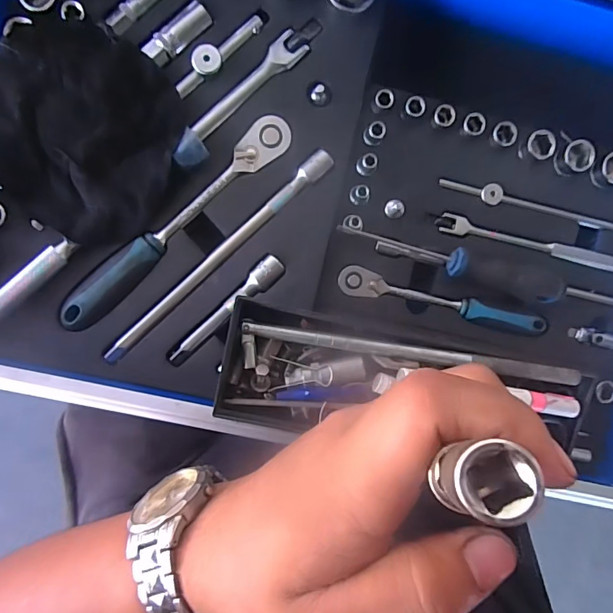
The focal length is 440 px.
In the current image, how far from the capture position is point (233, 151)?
1.205ft

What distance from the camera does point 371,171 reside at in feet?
1.267

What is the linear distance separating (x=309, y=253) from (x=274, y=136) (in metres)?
0.099

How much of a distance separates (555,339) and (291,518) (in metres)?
0.364

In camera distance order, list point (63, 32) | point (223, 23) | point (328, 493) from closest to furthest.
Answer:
point (328, 493)
point (63, 32)
point (223, 23)

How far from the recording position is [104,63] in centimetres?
34.3

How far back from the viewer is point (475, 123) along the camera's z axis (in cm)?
39.2

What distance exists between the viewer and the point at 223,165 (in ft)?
1.202

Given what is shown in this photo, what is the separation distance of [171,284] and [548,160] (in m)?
0.339

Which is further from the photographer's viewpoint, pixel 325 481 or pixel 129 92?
pixel 129 92

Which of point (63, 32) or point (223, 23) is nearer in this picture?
point (63, 32)

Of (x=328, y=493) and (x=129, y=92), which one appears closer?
(x=328, y=493)

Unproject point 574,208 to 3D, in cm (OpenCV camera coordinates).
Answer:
(23.5, -8.4, 41.6)

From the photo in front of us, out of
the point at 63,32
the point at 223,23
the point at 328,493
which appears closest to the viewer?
the point at 328,493

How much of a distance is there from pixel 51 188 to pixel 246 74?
0.181 m

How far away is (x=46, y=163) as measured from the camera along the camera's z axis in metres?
0.339

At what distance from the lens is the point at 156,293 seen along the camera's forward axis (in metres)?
0.359

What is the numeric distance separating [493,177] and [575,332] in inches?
6.14

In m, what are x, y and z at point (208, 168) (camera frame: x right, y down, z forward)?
(-0.081, -0.110, 0.362)

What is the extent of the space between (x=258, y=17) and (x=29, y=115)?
7.68 inches

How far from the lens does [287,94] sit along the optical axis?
377mm

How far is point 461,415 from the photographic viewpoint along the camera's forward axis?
0.116m

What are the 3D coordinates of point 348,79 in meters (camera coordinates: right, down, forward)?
(0.033, -0.185, 0.385)
